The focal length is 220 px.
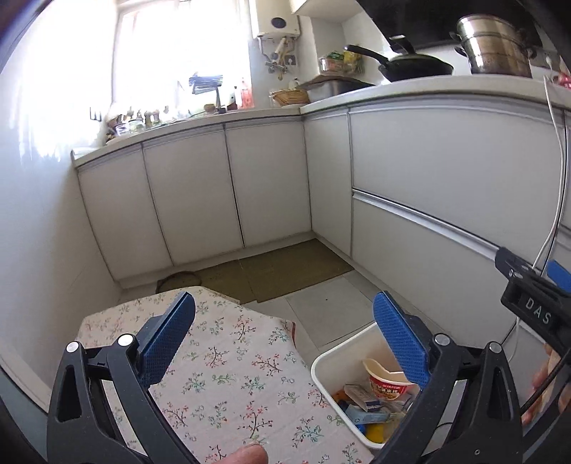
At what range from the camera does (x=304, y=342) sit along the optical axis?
68.3cm

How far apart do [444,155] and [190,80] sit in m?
1.352

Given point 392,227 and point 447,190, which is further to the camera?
point 392,227

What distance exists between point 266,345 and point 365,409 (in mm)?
279

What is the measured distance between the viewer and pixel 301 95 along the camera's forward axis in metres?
1.006

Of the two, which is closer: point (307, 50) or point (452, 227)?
point (452, 227)

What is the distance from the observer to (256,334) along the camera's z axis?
0.422m

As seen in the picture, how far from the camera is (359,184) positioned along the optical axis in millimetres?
777

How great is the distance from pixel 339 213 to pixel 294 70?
1266mm

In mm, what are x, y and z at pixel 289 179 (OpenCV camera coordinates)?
(20, -281, 1128)

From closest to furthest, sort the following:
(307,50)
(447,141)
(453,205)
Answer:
1. (447,141)
2. (453,205)
3. (307,50)

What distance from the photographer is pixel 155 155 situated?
837 millimetres

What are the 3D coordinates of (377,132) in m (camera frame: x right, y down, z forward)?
(0.294, -0.322, 0.609)

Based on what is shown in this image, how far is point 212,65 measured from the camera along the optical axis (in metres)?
1.258

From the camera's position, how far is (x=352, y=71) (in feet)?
3.716

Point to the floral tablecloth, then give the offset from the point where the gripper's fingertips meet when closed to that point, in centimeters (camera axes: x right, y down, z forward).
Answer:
(228, 375), offset (-10.2, 22.2, 20.0)

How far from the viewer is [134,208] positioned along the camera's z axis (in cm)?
87.6

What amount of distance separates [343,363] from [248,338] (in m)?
0.202
